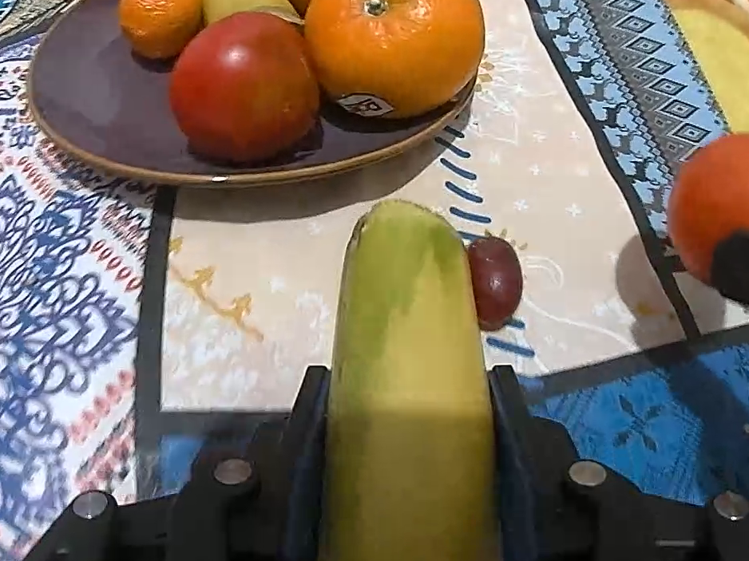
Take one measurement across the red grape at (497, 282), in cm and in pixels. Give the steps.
Actual size ≈ 2.7 cm
Edges: (490, 235), (504, 326)
Size in the image = √((504 − 490)² + (326 − 235)²) = 92 px
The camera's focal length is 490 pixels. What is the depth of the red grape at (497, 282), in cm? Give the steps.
Depth = focal length × actual size / size in the image = 490 × 2.7 / 92 = 14.4 cm
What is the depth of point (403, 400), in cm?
9.2
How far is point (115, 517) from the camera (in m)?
0.061
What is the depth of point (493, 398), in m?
0.104
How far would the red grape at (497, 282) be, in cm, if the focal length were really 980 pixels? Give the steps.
Depth = focal length × actual size / size in the image = 980 × 2.7 / 92 = 28.8 cm
